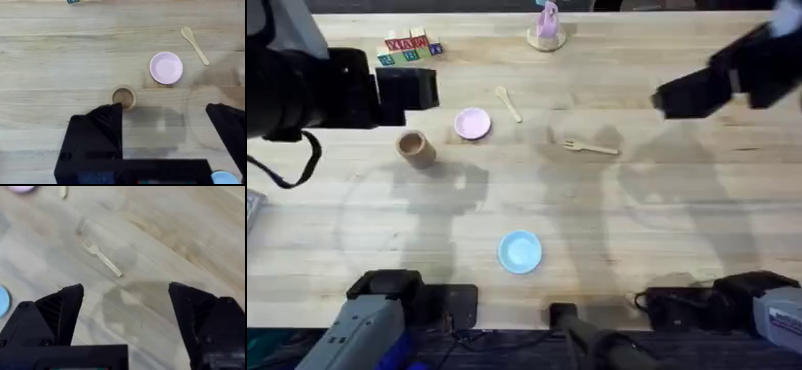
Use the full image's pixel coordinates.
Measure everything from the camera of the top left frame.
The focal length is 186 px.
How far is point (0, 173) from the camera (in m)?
0.41
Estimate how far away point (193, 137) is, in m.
0.43
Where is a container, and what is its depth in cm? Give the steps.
Pixel: (124, 97)
Endpoints: (114, 91), (136, 102)
Span in pixels = √((136 - 114)² + (102 - 91)²) = 25 px
Actual span ≈ 5.1 cm
Depth = focal length · actual span / span in pixels = 186 · 5.1 / 25 = 37.9 cm
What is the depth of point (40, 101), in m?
0.44
